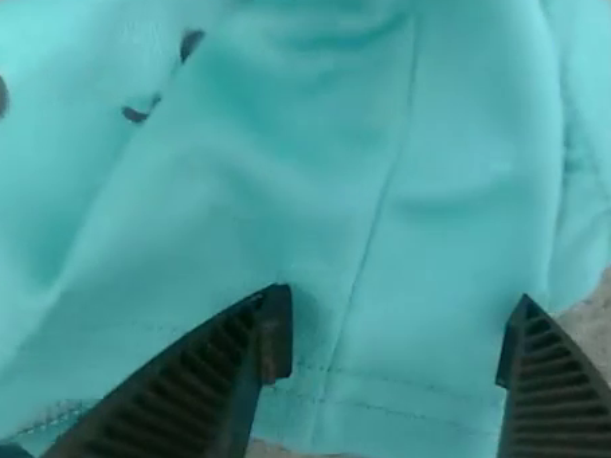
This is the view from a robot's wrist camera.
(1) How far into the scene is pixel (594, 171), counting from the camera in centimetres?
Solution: About 13.6 cm.
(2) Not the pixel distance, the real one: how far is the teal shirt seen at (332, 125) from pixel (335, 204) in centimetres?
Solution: About 1.8 cm.
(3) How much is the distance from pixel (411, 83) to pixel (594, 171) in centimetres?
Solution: About 4.6 cm.
